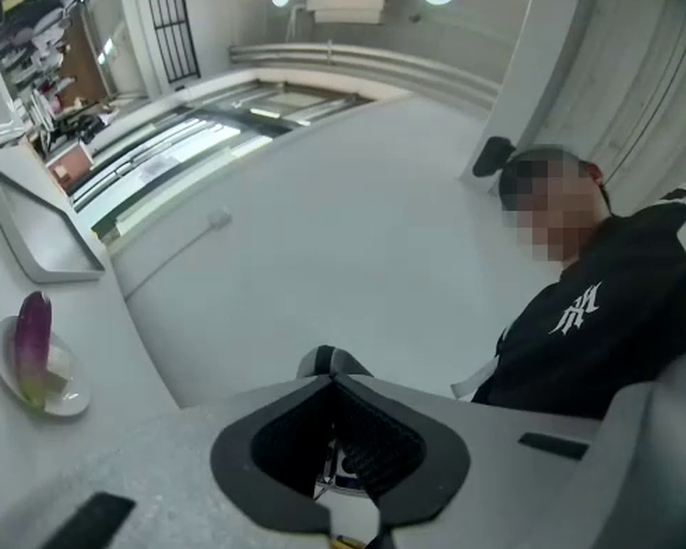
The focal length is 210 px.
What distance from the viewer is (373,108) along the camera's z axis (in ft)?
5.866

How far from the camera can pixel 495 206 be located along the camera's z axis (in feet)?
3.881

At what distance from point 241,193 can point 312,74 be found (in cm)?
371.1

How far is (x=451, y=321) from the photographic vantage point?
763mm

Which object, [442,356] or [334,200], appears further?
[334,200]

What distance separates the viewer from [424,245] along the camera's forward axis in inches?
36.96

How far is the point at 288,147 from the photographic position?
4.028ft

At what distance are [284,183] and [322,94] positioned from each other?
3.314 metres

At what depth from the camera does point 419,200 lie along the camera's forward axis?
1100mm

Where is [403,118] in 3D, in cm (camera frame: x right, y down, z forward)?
(60.8, -150.7, 174.1)

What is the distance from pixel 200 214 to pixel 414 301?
1.039 meters

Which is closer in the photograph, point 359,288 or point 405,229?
point 359,288

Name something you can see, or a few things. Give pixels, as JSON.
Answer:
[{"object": "eggplant", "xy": [32, 333]}]

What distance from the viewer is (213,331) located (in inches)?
24.93

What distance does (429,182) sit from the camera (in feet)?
3.939

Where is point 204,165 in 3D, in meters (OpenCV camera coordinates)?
(-1.204, -0.965, 1.503)

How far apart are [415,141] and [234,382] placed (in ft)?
6.251

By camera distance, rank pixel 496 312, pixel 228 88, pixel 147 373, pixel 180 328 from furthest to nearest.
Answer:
pixel 228 88
pixel 496 312
pixel 180 328
pixel 147 373
